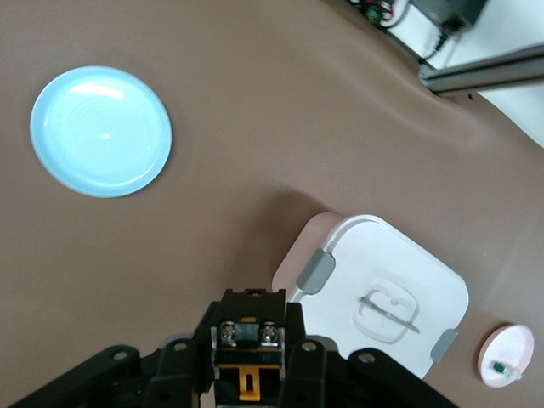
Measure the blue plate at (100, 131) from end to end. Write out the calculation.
True size ~ 18.8 cm
Opposite edges: (101, 66), (101, 196)
Size in the image = 196 - 66 = 130 px
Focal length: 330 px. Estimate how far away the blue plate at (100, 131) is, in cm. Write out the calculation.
Distance = focal length * true size / size in the image = 330 * 18.8 / 130 = 47.7 cm
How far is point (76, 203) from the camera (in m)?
0.504
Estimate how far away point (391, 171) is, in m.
0.662
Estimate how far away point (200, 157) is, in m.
0.546
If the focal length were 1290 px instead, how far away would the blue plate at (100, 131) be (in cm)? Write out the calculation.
Distance = focal length * true size / size in the image = 1290 * 18.8 / 130 = 186.6 cm
